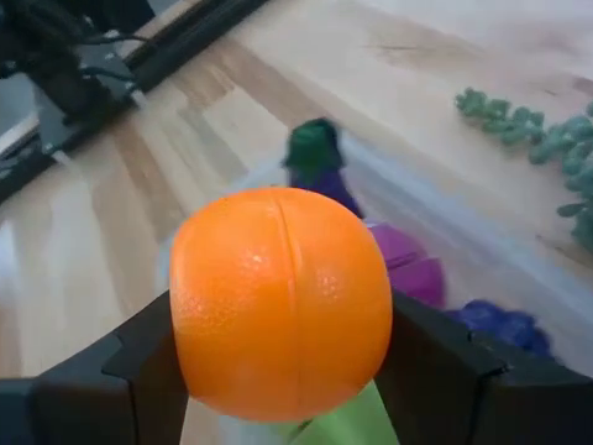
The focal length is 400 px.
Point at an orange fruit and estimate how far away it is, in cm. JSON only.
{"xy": [282, 303], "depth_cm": 7.1}
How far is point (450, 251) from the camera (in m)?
0.20
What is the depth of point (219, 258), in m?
0.08
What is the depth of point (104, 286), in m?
0.30
